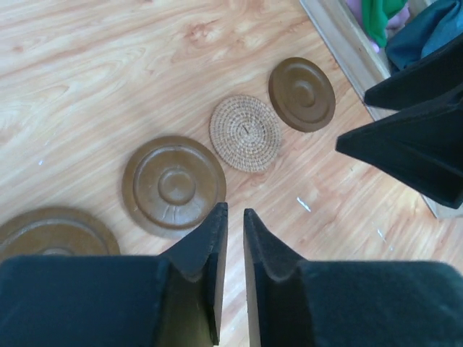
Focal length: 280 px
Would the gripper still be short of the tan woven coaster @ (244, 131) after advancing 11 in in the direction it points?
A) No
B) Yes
A)
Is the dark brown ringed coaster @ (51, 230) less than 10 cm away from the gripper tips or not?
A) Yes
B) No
B)
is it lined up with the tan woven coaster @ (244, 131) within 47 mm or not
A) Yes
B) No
B)
